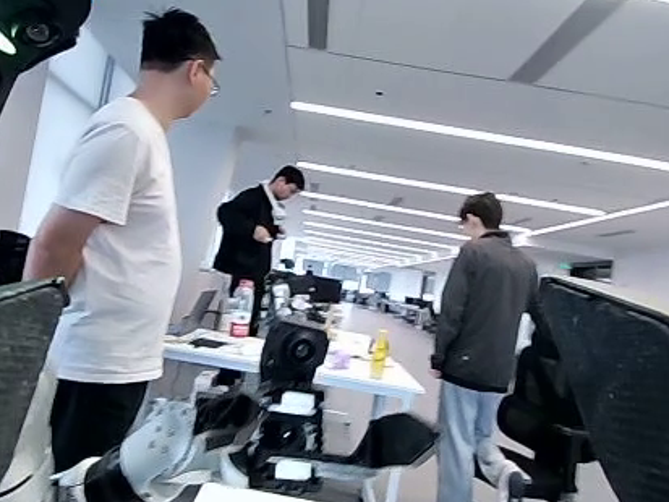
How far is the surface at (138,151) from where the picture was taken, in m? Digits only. 1.025
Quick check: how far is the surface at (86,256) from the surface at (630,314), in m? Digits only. 1.097
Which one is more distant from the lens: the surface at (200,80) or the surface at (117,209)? surface at (200,80)
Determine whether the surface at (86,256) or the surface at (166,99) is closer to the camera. surface at (86,256)
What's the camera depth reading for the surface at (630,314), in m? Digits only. 0.072
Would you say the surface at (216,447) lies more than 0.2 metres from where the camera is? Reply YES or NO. YES
